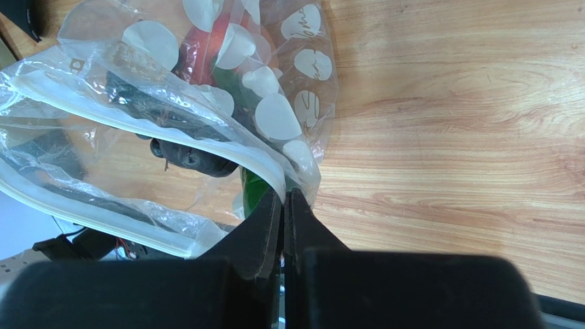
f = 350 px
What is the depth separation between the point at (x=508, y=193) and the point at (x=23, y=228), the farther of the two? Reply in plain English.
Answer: About 0.586 m further away.
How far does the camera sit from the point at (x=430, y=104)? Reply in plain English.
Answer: The depth is 0.248 m.
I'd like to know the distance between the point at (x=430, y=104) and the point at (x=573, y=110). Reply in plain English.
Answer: approx 0.079 m
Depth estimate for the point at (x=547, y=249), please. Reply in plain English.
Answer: 0.261 m.
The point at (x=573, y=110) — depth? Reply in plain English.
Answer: The camera is 0.208 m from the point at (x=573, y=110).
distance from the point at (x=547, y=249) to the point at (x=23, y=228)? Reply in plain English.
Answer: Around 1.026 m.
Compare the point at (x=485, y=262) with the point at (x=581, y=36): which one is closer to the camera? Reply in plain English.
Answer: The point at (x=485, y=262) is closest.
